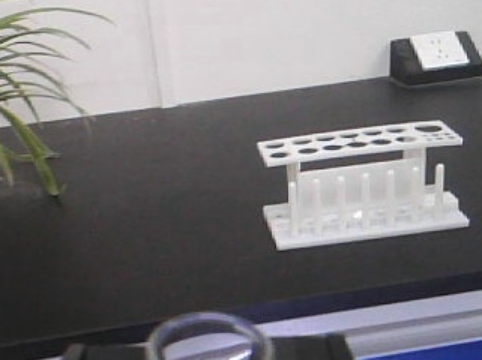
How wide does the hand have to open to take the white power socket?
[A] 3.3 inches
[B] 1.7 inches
[A]
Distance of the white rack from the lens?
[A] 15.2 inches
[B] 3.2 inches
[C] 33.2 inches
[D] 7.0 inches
[C]
